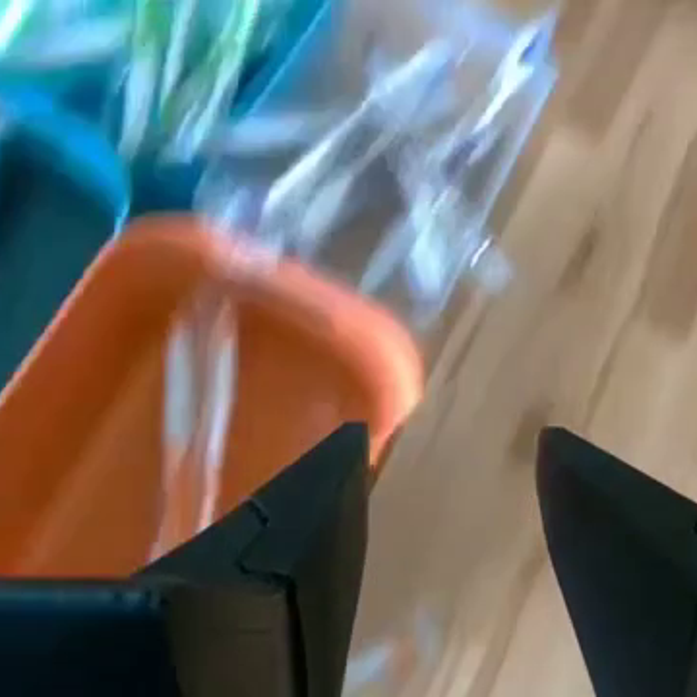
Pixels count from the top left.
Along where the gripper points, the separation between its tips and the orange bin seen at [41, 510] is 5.7 in.
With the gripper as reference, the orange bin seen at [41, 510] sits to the left.
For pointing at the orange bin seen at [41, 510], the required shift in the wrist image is down.
